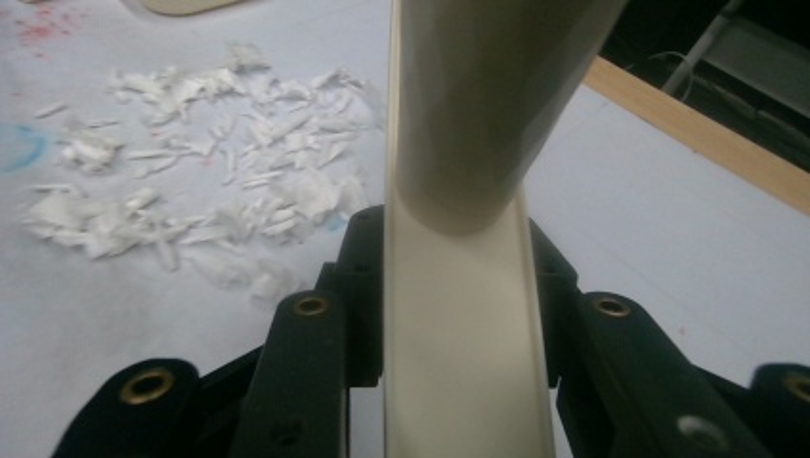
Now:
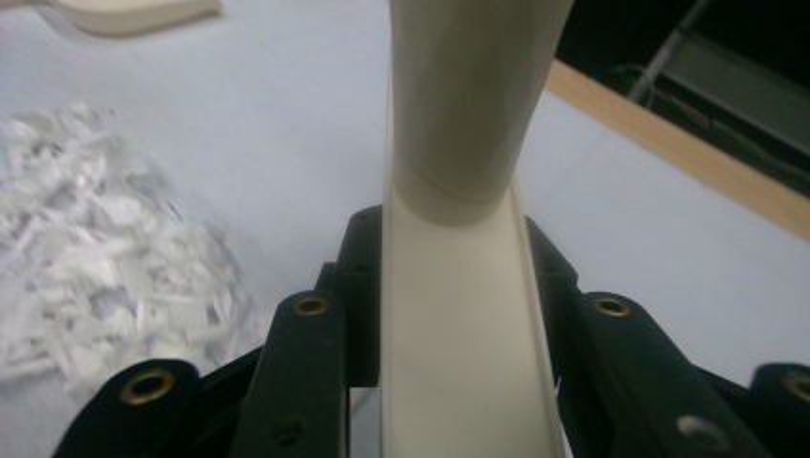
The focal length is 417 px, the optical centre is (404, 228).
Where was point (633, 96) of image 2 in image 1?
[671, 83]
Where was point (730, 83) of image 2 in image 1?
[778, 69]
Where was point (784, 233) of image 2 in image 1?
[770, 198]
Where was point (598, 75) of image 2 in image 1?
[636, 62]
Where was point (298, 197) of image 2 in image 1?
[324, 148]
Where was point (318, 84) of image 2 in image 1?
[345, 57]
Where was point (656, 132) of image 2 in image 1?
[661, 106]
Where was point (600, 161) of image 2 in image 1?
[598, 128]
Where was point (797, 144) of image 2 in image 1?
out of view
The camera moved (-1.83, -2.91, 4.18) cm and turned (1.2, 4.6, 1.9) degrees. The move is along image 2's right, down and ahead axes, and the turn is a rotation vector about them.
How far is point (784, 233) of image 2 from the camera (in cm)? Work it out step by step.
Same point in image 1: (770, 198)
Lens distortion: small
With the camera's turn undone = (770, 198) rotated by (-1.2, -4.6, -1.9) degrees = (713, 198)
Parallax in x = 713 - 784 = -71 px
Pixels from centre = 713 - 404 = 309 px
Depth = (focal length * move right - pixels from centre * move ahead) / parallax = (417 * (-1.83) - 309 * 4.18) / (-71) = (-763.11 - 1291.62) / (-71) = -2054.73 / (-71) = 28.9 cm
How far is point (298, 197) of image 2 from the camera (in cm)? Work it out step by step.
Same point in image 1: (324, 148)
Lens distortion: small
With the camera's turn undone = (324, 148) rotated by (-1.2, -4.6, -1.9) degrees = (287, 159)
Parallax in y = 159 - 197 = -38 px
Pixels from centre = 159 - 228 = -69 px
Depth = (focal length * move down - pixels from centre * move ahead) / parallax = (417 * (-2.91) - (-69) * 4.18) / (-38) = (-1213.47 - (-288.42)) / (-38) = -925.05 / (-38) = 24.3 cm
